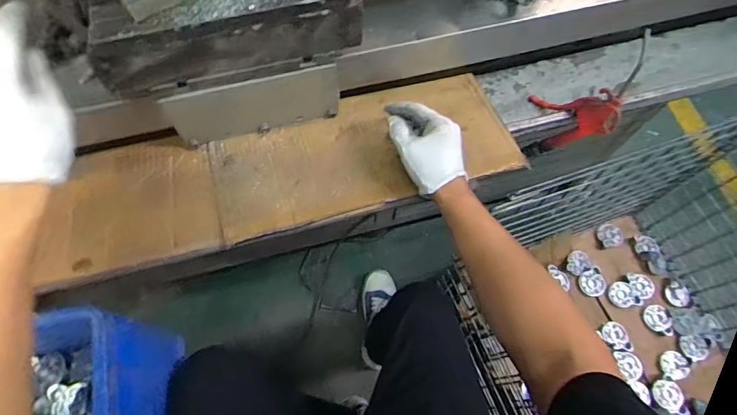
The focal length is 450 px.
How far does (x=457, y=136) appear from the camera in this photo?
54.4cm

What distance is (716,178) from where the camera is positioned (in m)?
1.08

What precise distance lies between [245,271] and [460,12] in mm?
912

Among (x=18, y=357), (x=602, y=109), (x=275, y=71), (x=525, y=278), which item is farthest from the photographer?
(x=602, y=109)

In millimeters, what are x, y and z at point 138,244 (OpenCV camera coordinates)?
(-276, 45, 539)

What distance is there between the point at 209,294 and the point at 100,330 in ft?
2.28

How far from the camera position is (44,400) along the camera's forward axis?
674 mm

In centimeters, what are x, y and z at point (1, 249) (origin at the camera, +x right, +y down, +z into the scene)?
(-24.4, 2.8, 29.8)

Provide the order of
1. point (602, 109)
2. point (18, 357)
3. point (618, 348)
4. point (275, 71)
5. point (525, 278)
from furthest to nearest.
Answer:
point (618, 348)
point (602, 109)
point (275, 71)
point (525, 278)
point (18, 357)

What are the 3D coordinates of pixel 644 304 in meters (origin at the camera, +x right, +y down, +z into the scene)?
(0.747, 0.261, 1.214)

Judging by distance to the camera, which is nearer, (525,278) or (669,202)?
(525,278)

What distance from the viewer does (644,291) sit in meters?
1.23

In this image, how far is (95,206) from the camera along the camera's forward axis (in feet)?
1.86

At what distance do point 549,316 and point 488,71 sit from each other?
42.0cm

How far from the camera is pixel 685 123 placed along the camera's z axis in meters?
1.83

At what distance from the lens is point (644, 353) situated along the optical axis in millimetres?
1200

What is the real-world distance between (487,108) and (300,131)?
10.95 inches

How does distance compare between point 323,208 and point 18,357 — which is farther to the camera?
point 323,208

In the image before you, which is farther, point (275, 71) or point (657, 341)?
point (657, 341)

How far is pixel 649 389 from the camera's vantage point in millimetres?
1117

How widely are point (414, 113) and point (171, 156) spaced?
0.33 m

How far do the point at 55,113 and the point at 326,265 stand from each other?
3.289 feet

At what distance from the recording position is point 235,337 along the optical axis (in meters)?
1.25
